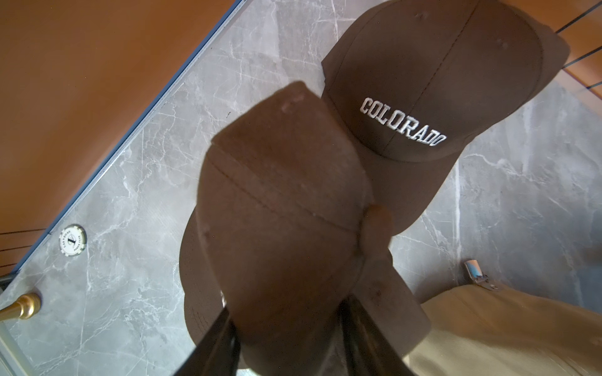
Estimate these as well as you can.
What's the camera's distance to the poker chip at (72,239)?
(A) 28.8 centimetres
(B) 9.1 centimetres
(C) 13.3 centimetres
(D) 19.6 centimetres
(A)
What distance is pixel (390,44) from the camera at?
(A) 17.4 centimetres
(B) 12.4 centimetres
(A)
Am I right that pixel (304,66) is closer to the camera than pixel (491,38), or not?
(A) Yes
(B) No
(B)
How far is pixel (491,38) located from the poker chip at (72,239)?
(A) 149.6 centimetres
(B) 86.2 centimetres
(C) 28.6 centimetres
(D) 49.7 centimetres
(D)
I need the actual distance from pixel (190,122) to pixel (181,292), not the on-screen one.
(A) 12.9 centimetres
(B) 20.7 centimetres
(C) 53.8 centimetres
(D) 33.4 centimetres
(B)
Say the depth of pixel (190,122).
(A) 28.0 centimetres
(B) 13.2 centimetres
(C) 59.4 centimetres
(A)
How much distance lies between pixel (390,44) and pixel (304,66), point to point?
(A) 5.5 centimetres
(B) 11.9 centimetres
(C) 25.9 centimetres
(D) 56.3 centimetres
(B)
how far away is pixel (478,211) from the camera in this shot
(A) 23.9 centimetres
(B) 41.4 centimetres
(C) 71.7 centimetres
(A)
